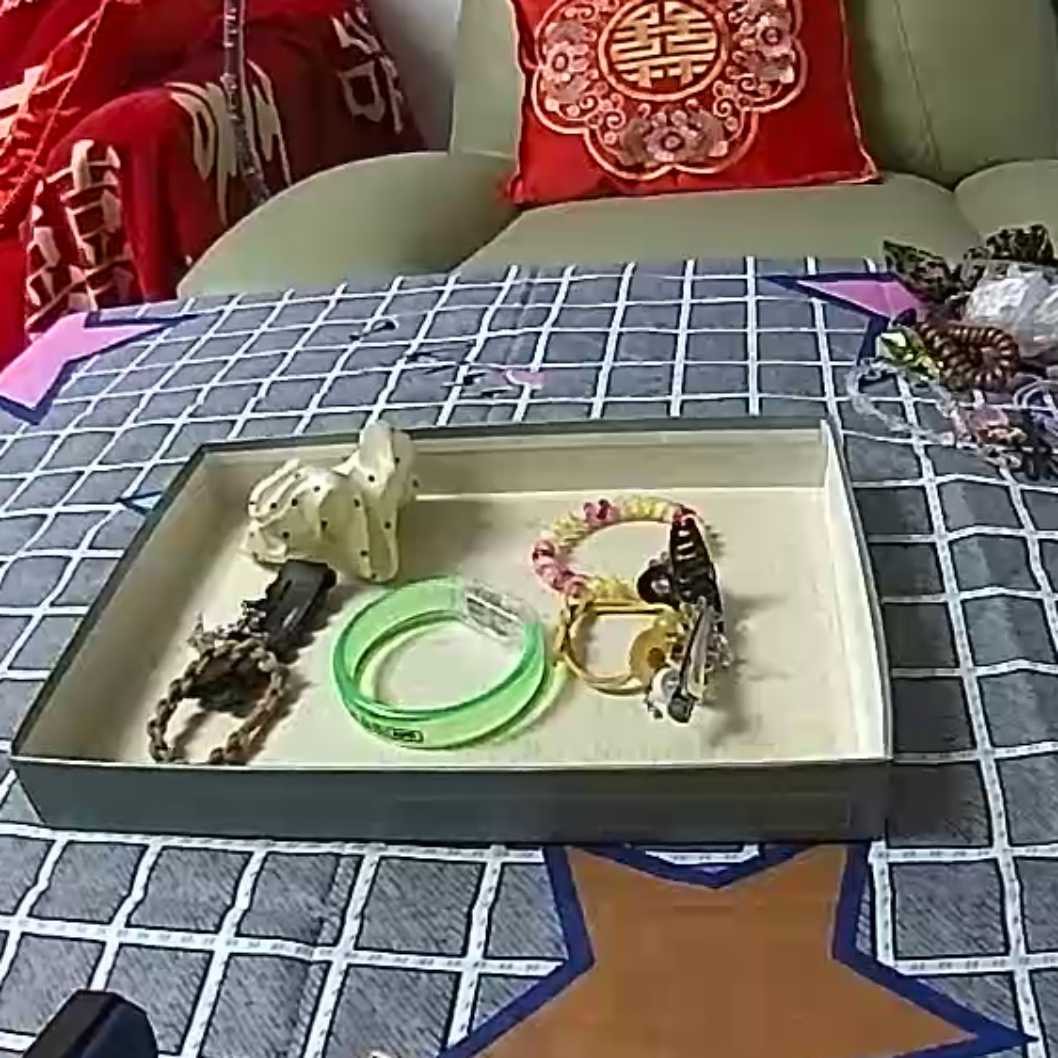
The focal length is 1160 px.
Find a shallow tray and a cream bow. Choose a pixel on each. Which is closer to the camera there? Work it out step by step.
Shallow tray: at (447, 799), depth: about 34.5 cm
Cream bow: at (343, 499), depth: about 43.1 cm
Compare the depths: 34.5 < 43.1
Closer to the camera: shallow tray
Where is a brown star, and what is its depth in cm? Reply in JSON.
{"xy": [716, 1015], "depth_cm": 30.7}
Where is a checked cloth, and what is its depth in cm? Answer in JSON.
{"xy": [1053, 746], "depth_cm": 37.5}
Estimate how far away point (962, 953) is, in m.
0.32
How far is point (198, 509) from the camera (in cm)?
49.9
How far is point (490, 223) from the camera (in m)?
1.17
